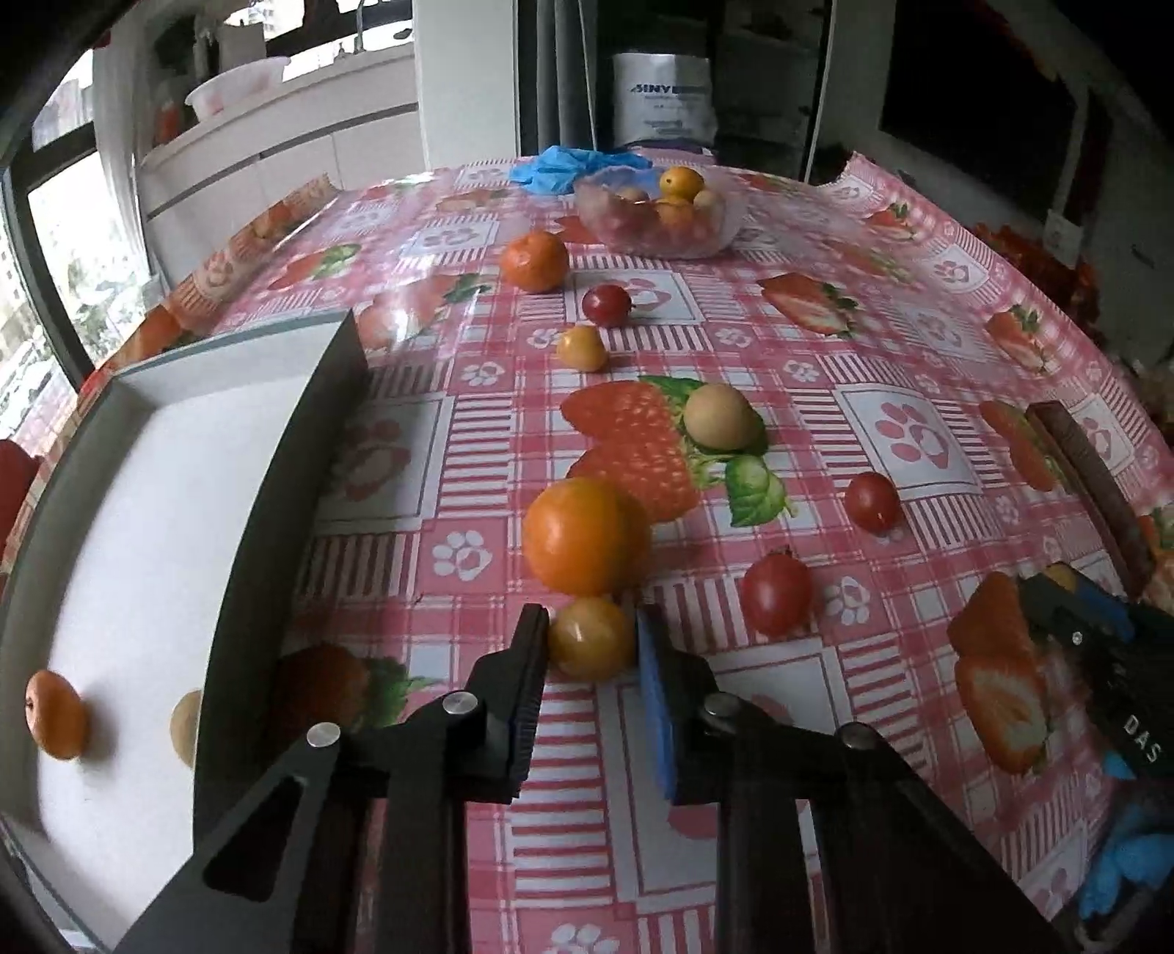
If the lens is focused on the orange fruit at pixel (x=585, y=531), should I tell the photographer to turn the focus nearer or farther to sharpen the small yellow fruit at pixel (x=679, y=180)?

farther

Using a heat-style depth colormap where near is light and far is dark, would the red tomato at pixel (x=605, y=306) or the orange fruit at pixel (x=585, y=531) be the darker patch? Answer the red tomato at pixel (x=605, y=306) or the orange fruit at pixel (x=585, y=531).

the red tomato

